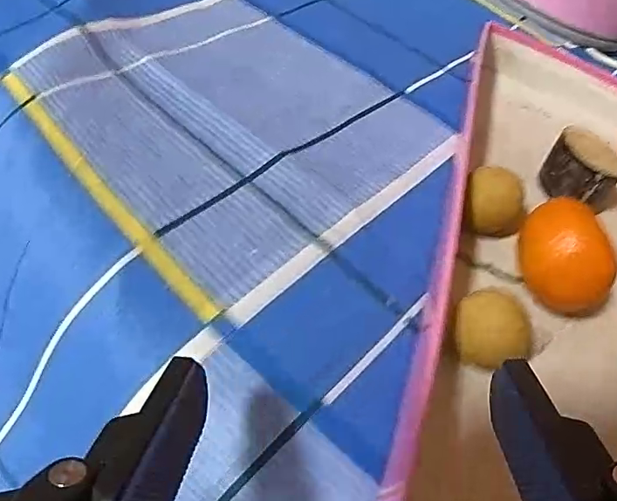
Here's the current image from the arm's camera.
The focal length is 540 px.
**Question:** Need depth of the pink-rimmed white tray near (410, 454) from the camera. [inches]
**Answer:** Relative to the camera, the pink-rimmed white tray near (410, 454) sits at a depth of 4.7 inches.

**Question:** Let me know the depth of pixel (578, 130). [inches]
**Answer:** Pixel (578, 130) sits 8.8 inches from the camera.

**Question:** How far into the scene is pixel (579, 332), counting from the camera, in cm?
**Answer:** Pixel (579, 332) is at a depth of 18.3 centimeters.

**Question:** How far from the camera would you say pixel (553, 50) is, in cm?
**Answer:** The depth of pixel (553, 50) is 27.2 centimeters.

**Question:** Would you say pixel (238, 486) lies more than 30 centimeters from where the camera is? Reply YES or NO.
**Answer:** NO

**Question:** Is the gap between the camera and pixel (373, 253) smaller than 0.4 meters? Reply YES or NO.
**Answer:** YES

